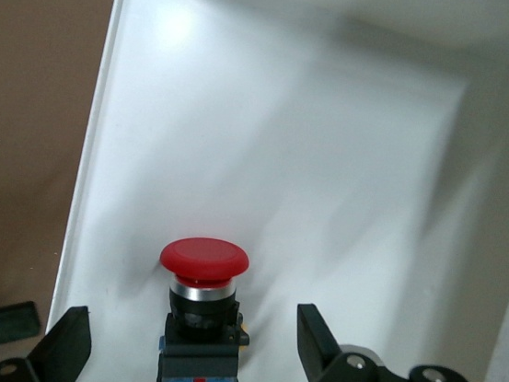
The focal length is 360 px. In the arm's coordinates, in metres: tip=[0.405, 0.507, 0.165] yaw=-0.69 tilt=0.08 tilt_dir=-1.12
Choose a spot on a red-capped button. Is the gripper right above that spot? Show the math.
Red-capped button: pixel (201, 260)
Spot straight below the gripper: (193, 311)
Error right in the picture ~ 0.005 m
Error up in the picture ~ 0.027 m
Picture right, in the arm's axes = (cos(yaw), sin(yaw)) = (cos(-0.69), sin(-0.69)) = (0.771, -0.637)
Picture up, in the arm's axes = (-sin(yaw), cos(yaw)) = (0.637, 0.771)
Move = error right * picture right + error up * picture up = 0.005 * (0.771, -0.637) + 0.027 * (0.637, 0.771) = (0.021, 0.018) m
New position = tip + move = (0.405, 0.507) + (0.021, 0.018) = (0.426, 0.525) m
Length of the move = sqrt(0.021**2 + 0.018**2) = 0.028 m
Lined up (within 0.02 m)? 0.028 >= 0.02, so no
